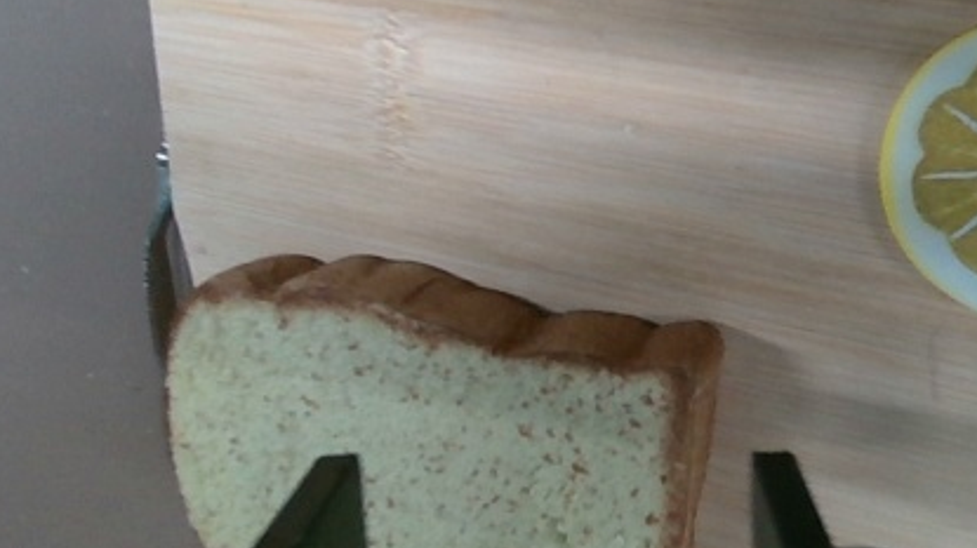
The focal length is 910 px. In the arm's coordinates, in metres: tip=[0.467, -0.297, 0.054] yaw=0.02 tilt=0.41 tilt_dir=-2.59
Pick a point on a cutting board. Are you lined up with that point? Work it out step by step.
Cutting board: at (568, 125)
Where the gripper would land: (614, 397)
Offset right in the picture ≈ -0.016 m
Offset up in the picture ≈ 0.052 m
Picture right, in the arm's axes = (cos(yaw), sin(yaw)) = (cos(0.02), sin(0.02)) = (1.000, 0.020)
Picture up, in the arm's axes = (-sin(yaw), cos(yaw)) = (-0.020, 1.000)
Move = offset right × picture right + offset up × picture up = -0.016 × (1.000, 0.020) + 0.052 × (-0.020, 1.000) = (-0.017, 0.052) m
New position = tip + move = (0.467, -0.297) + (-0.017, 0.052) = (0.450, -0.245) m
Length of the move = √((-0.017)² + 0.052²) = 0.055 m
Lined up (within 0.02 m)? 0.055 ≥ 0.02, so no
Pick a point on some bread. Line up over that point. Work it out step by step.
Bread: at (530, 443)
Where the gripper would land: (614, 397)
Offset right in the picture ≈ -0.020 m
Offset up in the picture ≈ -0.018 m
Picture right, in the arm's axes = (cos(yaw), sin(yaw)) = (cos(0.02), sin(0.02)) = (1.000, 0.020)
Picture up, in the arm's axes = (-sin(yaw), cos(yaw)) = (-0.020, 1.000)
Move = offset right × picture right + offset up × picture up = -0.020 × (1.000, 0.020) + (-0.018) × (-0.020, 1.000) = (-0.020, -0.018) m
New position = tip + move = (0.467, -0.297) + (-0.020, -0.018) = (0.447, -0.315) m
Length of the move = √((-0.020)² + (-0.018)²) = 0.027 m
Already lined up (within 0.02 m)? 0.027 ≥ 0.02, so no
